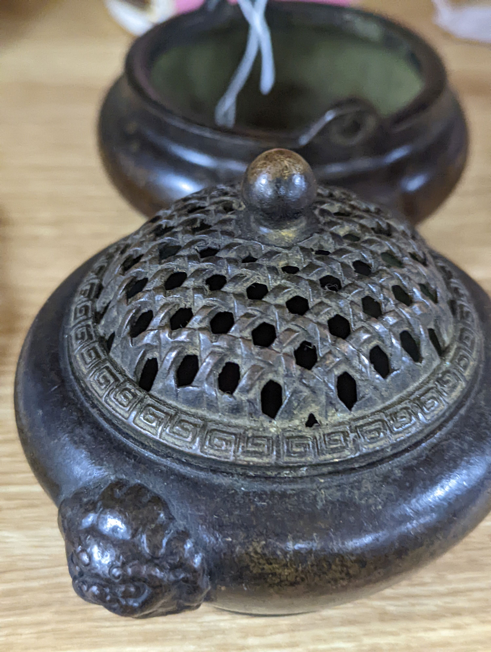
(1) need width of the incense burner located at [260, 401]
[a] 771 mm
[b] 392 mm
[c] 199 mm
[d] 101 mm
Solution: [d]
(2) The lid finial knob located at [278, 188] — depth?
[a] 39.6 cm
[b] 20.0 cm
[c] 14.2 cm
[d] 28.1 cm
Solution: [b]
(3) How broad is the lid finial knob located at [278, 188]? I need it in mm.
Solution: 16 mm
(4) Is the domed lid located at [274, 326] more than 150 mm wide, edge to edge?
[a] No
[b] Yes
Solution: [a]
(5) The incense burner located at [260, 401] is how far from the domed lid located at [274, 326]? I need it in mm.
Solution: 16 mm
